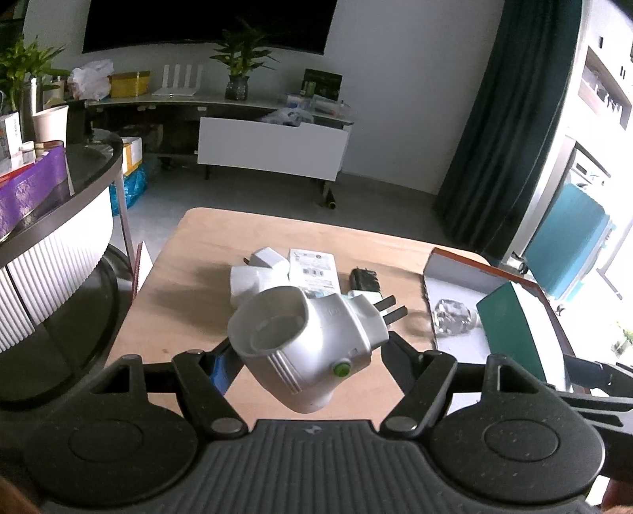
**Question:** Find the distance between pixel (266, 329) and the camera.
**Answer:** 12.7 cm

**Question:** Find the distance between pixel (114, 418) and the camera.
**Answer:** 5.3 cm

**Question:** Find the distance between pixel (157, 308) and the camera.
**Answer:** 27.7 cm

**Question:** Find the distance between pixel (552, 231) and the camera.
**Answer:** 116.5 cm

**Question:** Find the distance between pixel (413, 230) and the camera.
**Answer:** 140.7 cm

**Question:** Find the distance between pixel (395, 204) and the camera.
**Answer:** 158.5 cm

